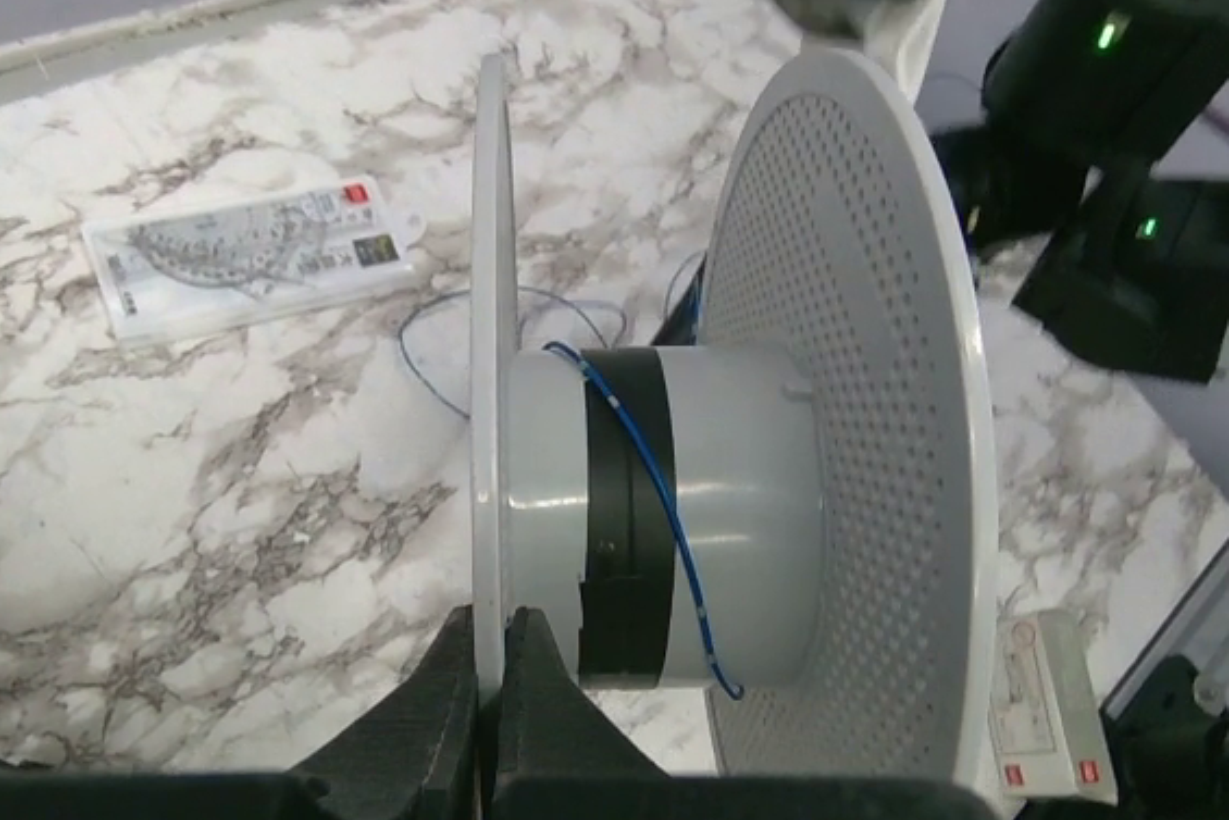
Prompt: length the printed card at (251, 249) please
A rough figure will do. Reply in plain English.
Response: Probably 19 centimeters.

